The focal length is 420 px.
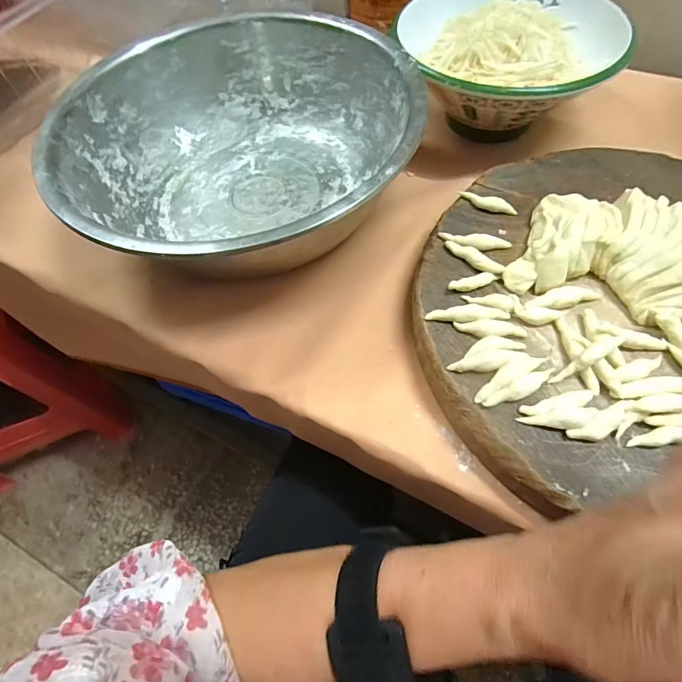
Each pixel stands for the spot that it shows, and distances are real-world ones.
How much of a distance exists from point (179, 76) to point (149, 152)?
0.093 metres

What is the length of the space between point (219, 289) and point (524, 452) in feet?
1.003

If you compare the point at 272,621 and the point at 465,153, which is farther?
the point at 465,153

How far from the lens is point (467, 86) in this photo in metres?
0.386

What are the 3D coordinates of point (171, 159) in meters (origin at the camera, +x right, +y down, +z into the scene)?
(-0.201, -0.215, 0.500)

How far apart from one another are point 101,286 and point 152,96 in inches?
9.10

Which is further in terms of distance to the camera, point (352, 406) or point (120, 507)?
point (120, 507)

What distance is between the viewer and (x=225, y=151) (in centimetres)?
51.6

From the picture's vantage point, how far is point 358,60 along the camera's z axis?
449mm

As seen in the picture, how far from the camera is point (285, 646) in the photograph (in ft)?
0.616

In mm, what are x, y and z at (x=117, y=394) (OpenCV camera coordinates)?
(-548, 132, 1036)

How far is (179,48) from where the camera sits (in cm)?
47.2

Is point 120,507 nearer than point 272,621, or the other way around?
point 272,621

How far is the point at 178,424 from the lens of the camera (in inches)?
42.48

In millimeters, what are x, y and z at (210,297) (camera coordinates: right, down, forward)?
(-128, -43, 415)

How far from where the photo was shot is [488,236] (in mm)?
355

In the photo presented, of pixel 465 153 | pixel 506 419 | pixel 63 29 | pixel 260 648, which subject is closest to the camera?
pixel 260 648

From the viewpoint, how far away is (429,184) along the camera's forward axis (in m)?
0.465

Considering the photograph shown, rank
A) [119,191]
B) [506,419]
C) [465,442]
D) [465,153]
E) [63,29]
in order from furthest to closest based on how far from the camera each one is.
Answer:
[63,29]
[465,153]
[119,191]
[465,442]
[506,419]

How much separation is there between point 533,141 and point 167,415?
1.007 metres

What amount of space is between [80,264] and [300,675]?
0.412 m

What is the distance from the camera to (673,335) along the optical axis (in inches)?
11.48

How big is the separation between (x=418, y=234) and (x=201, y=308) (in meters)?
0.225
